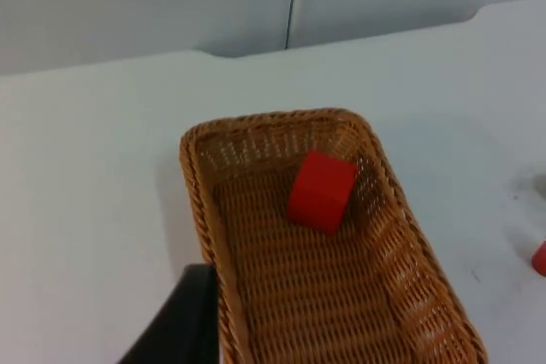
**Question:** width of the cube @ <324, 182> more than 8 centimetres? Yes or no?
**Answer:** No.

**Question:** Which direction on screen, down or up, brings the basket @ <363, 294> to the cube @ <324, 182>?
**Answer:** Up.

